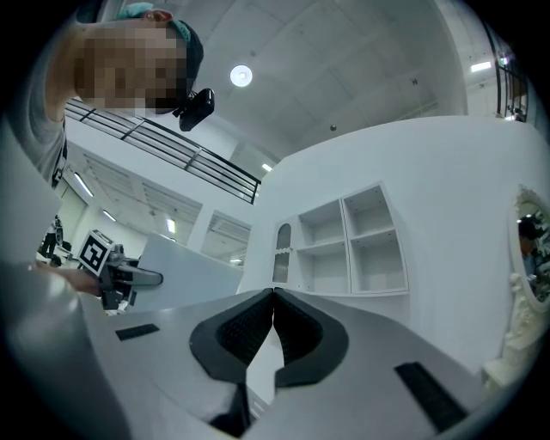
**How much distance separates the camera from pixel (x=313, y=202)? Roughly is fine.**
1.5 metres

**Between pixel (x=290, y=165) and pixel (x=260, y=140), how much farther out is the latter? Roughly is fine.**
1.4 metres

**Compare pixel (x=320, y=135) with pixel (x=221, y=150): which one is closer to the camera?**
Pixel (x=221, y=150)

**I need the actual distance from pixel (x=221, y=150) to pixel (x=369, y=224), not the on-screen one. Roughly is fine.**
3.6 metres

